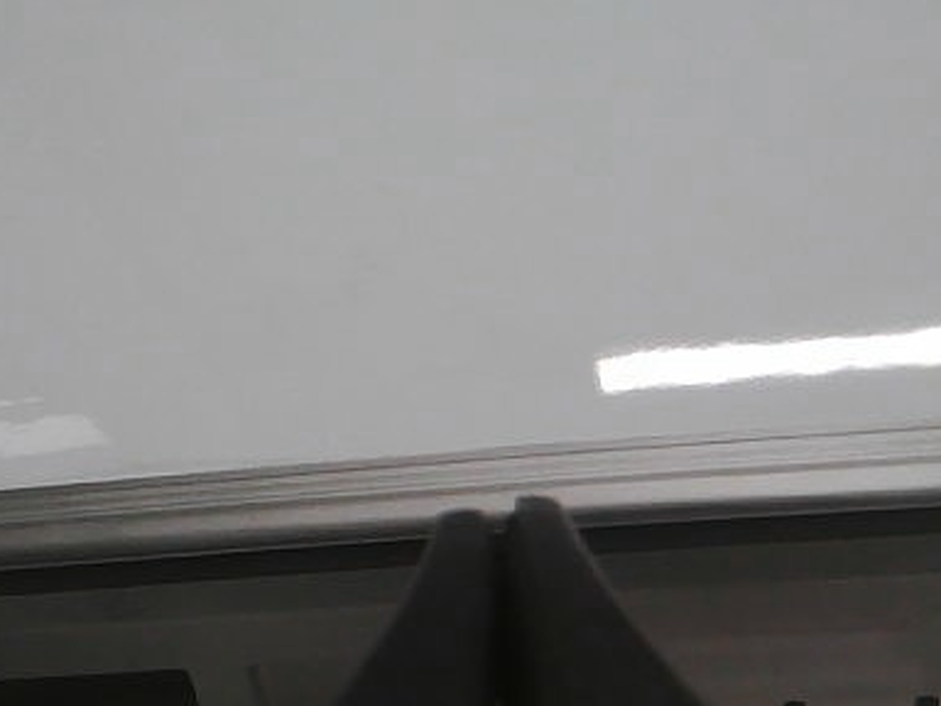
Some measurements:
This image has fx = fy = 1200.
(1) Do you know how far the fingertips are from the rail at column 496, row 479? (in inches) Reply in plain English.
Solution: Approximately 7.7 inches.
